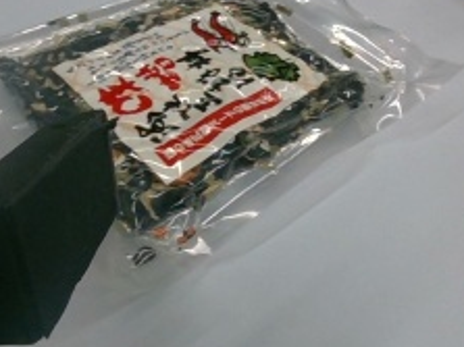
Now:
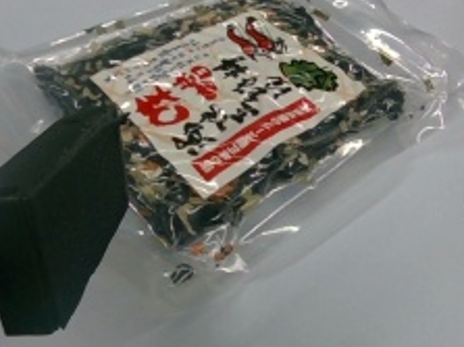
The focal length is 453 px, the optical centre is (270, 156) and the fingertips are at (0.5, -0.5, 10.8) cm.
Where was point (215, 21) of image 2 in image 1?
[179, 15]
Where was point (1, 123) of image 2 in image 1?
out of view
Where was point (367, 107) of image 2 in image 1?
[327, 96]
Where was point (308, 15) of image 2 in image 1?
[272, 10]
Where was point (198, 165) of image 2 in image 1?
[161, 152]
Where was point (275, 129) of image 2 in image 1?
[238, 117]
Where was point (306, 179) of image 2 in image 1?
[268, 165]
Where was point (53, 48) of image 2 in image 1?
[13, 40]
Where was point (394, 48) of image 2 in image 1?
[355, 42]
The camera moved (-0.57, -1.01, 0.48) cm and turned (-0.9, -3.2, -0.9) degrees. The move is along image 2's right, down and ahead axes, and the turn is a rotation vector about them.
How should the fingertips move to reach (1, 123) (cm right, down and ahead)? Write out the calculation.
Same point in image 1: out of view, so can't triangulate
Depth by eye ≈ 21.0 cm
Right of the camera = (x - centre x) · depth / focal length = (1 - 270) · 21.0 / 453 = -12.5 cm
Down from the camera = (y - centre y) · depth / focal length = (123 - 156) · 21.0 / 453 = -1.5 cm
Offset = (right, down, depth) - fingertips = (-12.5, -1.5, 21.0) - (0.5, -0.5, 10.8) = (-13.0, -1.0, 10.2) cm
Between the fingers? no
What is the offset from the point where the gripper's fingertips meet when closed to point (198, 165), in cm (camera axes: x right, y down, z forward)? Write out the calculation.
Same point in image 1: (161, 152)
Lens distortion: small
With the camera's turn undone = (161, 152) rotated by (0.9, 3.2, 0.9) degrees = (188, 143)
Shift in y = 143 - 165 = -22 px
Pixels from centre = 143 - 156 = -13 px
Depth = (focal length · move down - pixels from centre · move ahead) / shift = (453 · (-1.01) - (-13) · 0.48) / (-22) = (-457.53 - (-6.24)) / (-22) = -451.29 / (-22) = 20.5 cm
Right of the camera = (x - centre x) · depth / focal length = (198 - 270) · 20.5 / 453 = -3.3 cm
Down from the camera = (y - centre y) · depth / focal length = (165 - 156) · 20.5 / 453 = 0.4 cm
Offset = (right, down, depth) - fingertips = (-3.3, 0.4, 20.5) - (0.5, -0.5, 10.8) = (-3.8, 0.9, 9.7) cm
Between the fingers? no
